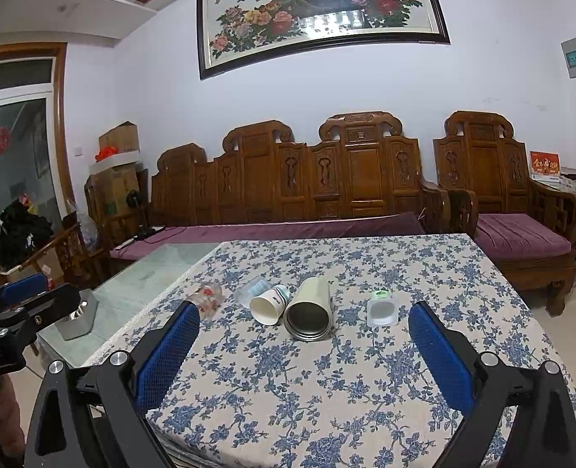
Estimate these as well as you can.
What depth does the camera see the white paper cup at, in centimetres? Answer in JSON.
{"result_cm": 52.8}
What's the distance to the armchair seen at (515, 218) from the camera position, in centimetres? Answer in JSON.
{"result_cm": 104.8}
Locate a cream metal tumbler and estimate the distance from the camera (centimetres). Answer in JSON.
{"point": [309, 311], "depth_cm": 49.0}
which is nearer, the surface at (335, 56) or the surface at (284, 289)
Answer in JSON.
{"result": "surface at (284, 289)"}
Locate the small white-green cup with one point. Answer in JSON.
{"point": [382, 308]}
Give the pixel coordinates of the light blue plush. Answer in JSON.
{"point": null}
